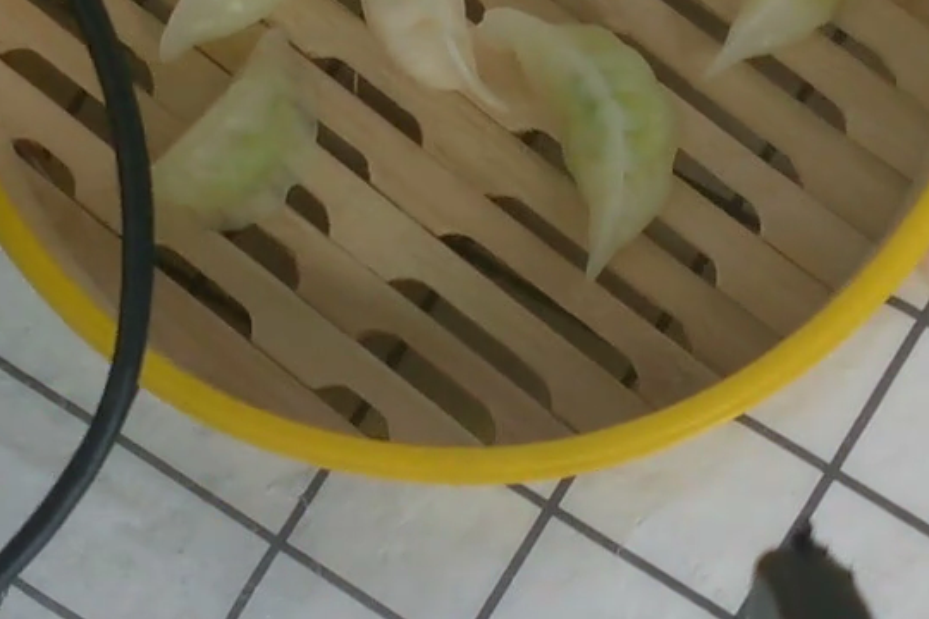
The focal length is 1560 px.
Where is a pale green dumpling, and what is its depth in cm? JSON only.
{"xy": [594, 81], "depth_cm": 31.0}
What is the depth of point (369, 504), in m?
0.354
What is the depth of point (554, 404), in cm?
33.1
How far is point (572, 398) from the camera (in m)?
0.331
